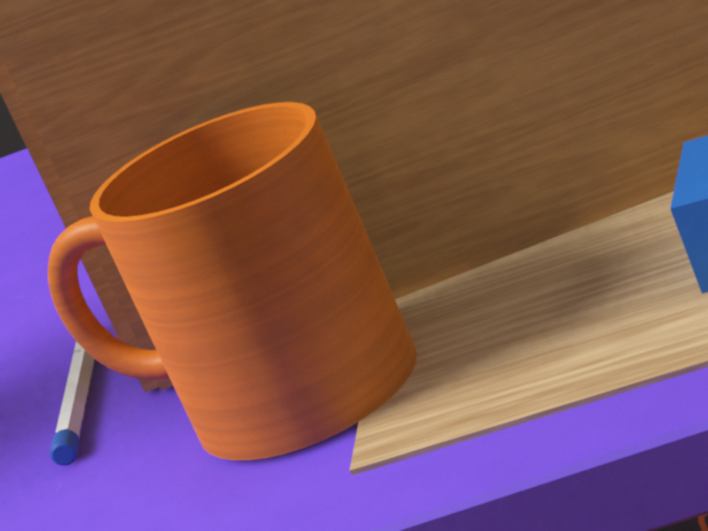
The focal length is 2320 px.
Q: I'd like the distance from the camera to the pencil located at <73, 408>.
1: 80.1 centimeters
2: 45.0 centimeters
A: 1
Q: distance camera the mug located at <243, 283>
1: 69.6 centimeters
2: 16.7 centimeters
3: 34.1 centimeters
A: 1
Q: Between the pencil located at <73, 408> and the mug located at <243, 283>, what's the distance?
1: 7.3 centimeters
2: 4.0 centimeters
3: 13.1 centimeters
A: 3
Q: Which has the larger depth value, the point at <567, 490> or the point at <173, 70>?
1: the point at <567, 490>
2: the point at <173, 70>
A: 2
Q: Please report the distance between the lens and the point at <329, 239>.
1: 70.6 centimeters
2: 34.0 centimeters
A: 1
